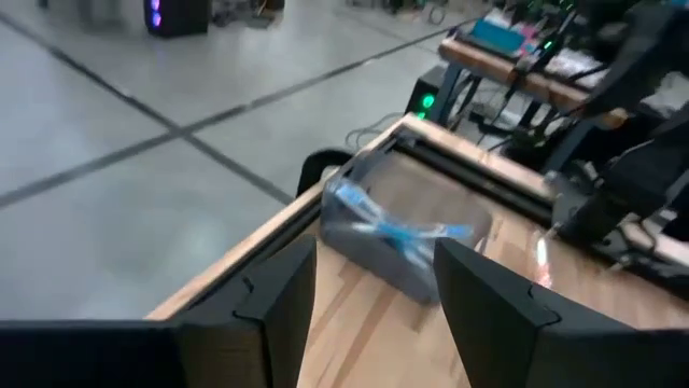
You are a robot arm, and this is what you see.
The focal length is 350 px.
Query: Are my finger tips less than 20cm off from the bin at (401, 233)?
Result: No.
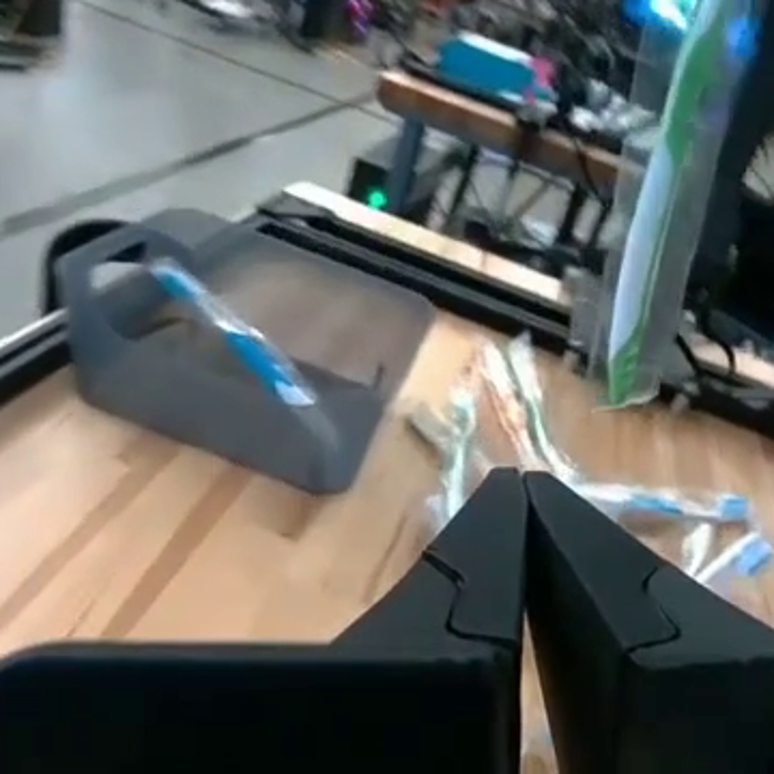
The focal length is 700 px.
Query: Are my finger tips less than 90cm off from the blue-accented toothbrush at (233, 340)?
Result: Yes.
